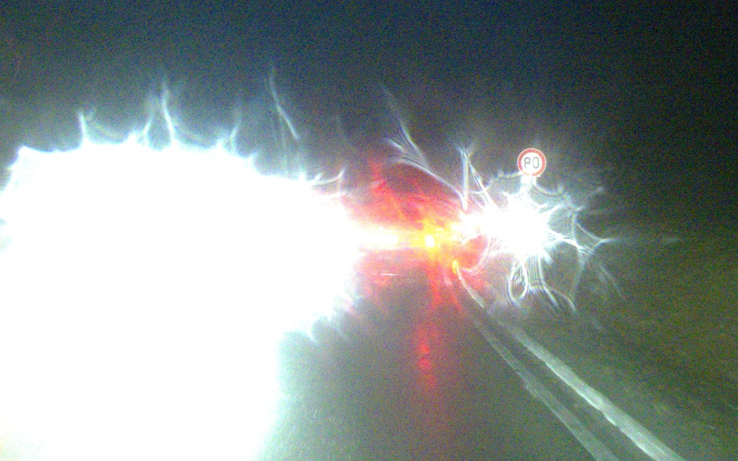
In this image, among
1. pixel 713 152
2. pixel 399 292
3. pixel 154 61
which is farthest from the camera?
pixel 154 61

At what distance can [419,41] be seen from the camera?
3325cm

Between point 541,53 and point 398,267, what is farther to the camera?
point 541,53

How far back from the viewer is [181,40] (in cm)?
6984

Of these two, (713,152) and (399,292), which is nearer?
(399,292)

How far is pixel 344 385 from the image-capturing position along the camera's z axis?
13.4m

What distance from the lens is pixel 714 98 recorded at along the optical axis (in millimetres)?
30314

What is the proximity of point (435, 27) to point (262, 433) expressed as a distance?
22897 mm

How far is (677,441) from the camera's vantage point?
965cm

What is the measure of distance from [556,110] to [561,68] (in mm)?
847

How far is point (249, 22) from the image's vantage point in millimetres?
76662

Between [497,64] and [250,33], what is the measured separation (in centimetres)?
4487

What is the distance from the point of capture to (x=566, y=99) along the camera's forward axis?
108ft

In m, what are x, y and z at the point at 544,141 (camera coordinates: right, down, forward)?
(3.59, -1.80, 33.09)

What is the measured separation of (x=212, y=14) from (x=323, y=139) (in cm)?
4682

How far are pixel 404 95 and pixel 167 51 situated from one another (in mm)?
38060

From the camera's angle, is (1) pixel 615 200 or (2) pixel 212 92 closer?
(1) pixel 615 200

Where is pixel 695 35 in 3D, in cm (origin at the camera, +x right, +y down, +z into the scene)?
(663, -394, 3292)

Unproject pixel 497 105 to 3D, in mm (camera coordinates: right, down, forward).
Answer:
(2626, -2523, 33067)

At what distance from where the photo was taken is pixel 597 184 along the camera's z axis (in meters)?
33.0

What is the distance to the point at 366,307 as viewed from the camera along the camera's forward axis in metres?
24.5

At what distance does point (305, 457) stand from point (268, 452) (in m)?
0.32

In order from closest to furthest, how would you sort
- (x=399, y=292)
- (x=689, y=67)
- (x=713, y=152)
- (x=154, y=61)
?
1. (x=399, y=292)
2. (x=713, y=152)
3. (x=689, y=67)
4. (x=154, y=61)
